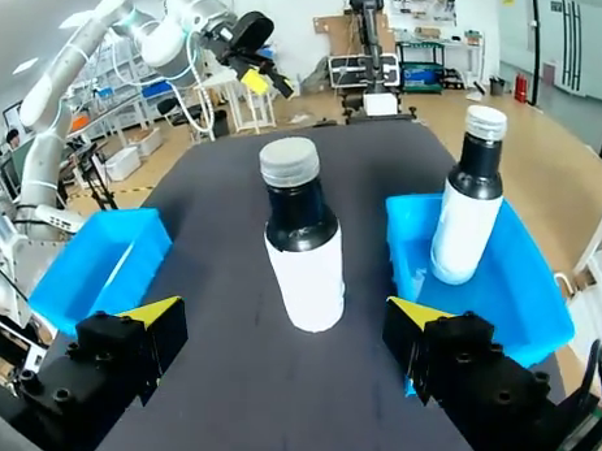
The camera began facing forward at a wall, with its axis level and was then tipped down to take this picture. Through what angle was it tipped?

41°

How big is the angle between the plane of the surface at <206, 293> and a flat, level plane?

0°

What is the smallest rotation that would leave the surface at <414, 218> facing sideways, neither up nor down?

6°

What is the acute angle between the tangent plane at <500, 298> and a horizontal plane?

3°

